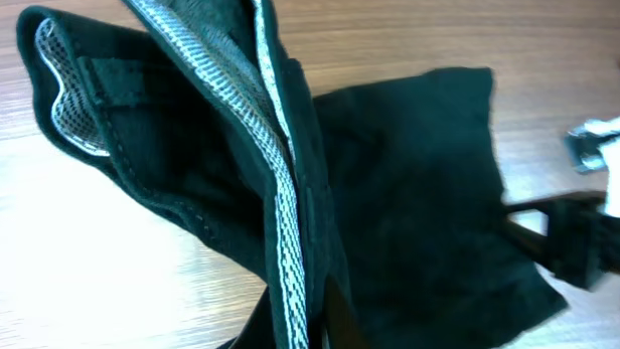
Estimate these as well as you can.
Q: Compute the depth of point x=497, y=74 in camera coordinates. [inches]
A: Around 15.1in
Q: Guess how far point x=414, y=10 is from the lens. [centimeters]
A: Around 38.1cm
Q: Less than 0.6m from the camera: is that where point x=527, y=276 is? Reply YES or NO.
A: YES
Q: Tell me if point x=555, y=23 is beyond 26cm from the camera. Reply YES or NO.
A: YES
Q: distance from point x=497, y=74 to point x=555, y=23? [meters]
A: Around 0.109m
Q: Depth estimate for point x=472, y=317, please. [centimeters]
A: Around 33.4cm
